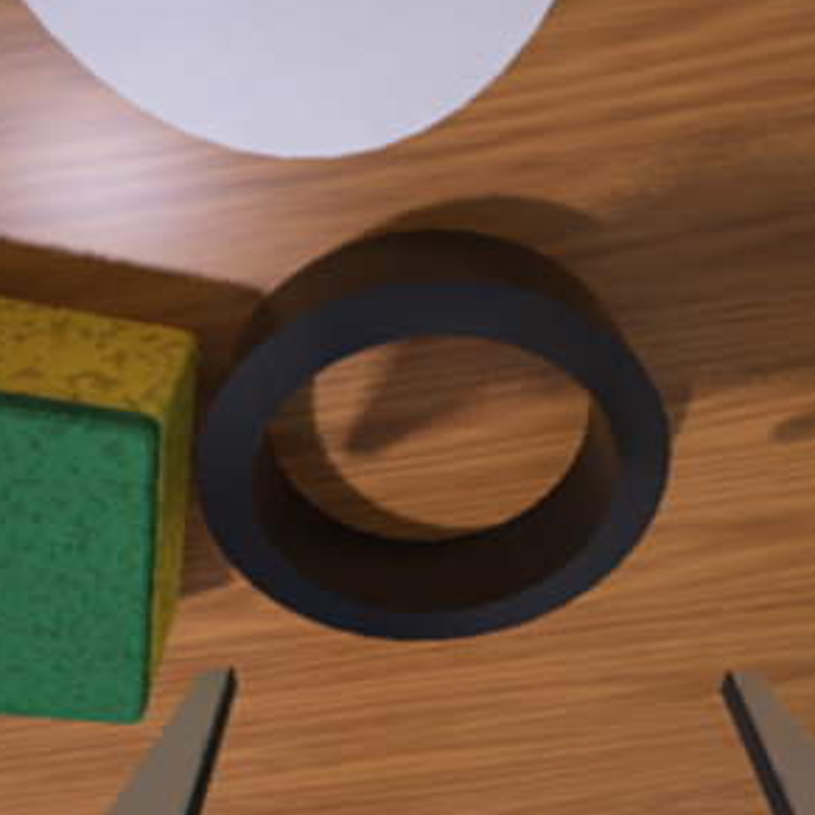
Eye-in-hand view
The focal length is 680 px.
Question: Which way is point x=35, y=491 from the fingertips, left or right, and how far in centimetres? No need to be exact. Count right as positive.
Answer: -8

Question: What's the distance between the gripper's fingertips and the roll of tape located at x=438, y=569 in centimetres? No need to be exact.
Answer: 5

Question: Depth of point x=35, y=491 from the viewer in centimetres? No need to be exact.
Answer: 12

